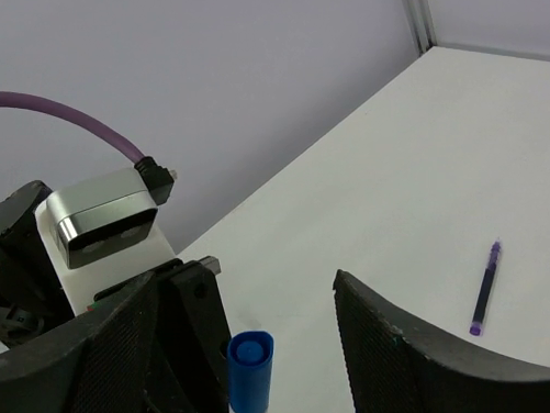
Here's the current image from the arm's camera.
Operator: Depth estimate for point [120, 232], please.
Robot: I'd say 18.7 centimetres.
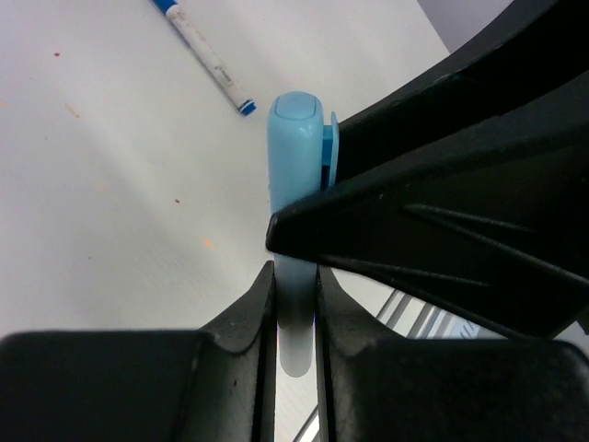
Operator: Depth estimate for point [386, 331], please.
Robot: I'd say 7.8 centimetres.
